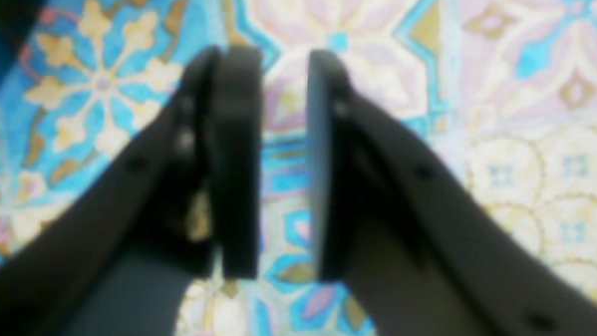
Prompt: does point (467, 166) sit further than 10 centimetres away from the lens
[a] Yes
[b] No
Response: a

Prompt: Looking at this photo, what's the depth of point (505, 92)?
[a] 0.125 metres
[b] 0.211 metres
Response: b

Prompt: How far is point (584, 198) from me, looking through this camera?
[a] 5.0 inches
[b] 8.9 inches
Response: b

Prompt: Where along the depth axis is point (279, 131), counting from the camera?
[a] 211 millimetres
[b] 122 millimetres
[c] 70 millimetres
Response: a

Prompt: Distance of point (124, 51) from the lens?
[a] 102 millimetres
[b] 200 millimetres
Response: b

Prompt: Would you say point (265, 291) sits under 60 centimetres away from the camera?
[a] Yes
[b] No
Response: a

